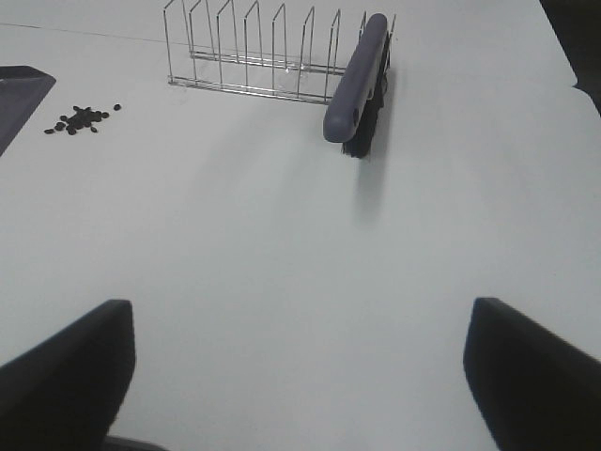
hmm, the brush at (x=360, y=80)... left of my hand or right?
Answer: Right
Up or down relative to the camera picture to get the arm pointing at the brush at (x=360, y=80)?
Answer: Up
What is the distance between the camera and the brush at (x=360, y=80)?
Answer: 18.1 inches
